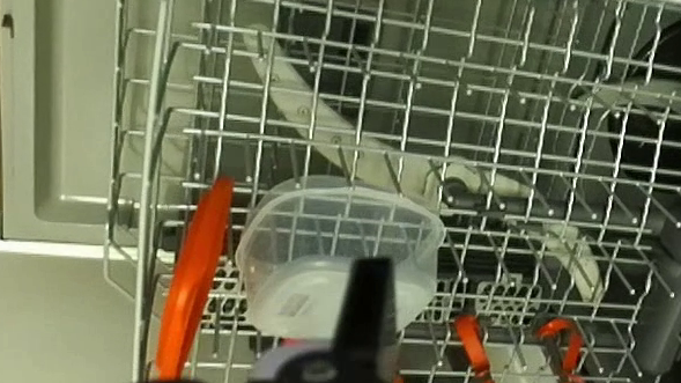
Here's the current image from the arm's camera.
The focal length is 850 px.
In this photo, of the spot at (30, 102) and the spot at (620, 251), the more distant one is the spot at (30, 102).
Depth-wise, of the spot at (565, 249) and the spot at (52, 24), the nearer is the spot at (565, 249).
In this image, the depth of the spot at (288, 85) is roughly 800 millimetres.
As for the spot at (28, 94) and the spot at (180, 291), the farther away is the spot at (28, 94).
